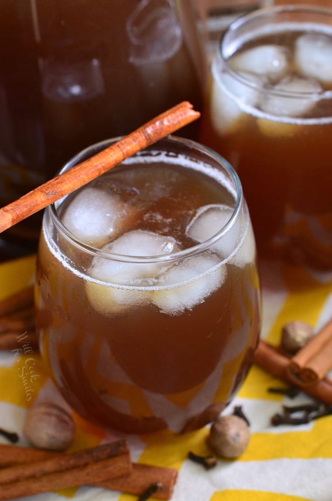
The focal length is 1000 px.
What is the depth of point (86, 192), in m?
0.367
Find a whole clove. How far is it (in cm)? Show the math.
Position in the image: (288, 420)
Opposite edges: (271, 419), (309, 420)
Size in pixels = √((309 − 271)² + (420 − 419)²) = 38 px
Physical size ≈ 1.5 cm
Distance from the camera = focal length × physical size / size in pixels = 1000 × 1.5 / 38 = 39.5 cm
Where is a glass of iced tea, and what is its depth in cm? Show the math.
Position in the image: (150, 290)
Opposite edges: (136, 431), (166, 138)
Size in pixels = √((166 − 136)² + (431 − 138)²) = 295 px
Physical size ≈ 10.2 cm
Distance from the camera = focal length × physical size / size in pixels = 1000 × 10.2 / 295 = 34.6 cm
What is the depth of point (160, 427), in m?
0.368
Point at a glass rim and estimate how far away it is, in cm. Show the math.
Position in the image: (164, 256)
Opposite edges: (52, 217), (242, 196)
Size in pixels = √((242 − 52)² + (217 − 196)²) = 191 px
Physical size ≈ 6.5 cm
Distance from the camera = focal length × physical size / size in pixels = 1000 × 6.5 / 191 = 34.0 cm
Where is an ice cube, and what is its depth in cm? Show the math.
Position in the image: (126, 273)
Opposite edges: (94, 307), (160, 235)
Size in pixels = √((160 − 94)² + (307 − 235)²) = 98 px
Physical size ≈ 3.2 cm
Distance from the camera = focal length × physical size / size in pixels = 1000 × 3.2 / 98 = 32.7 cm
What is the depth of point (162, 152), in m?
0.382
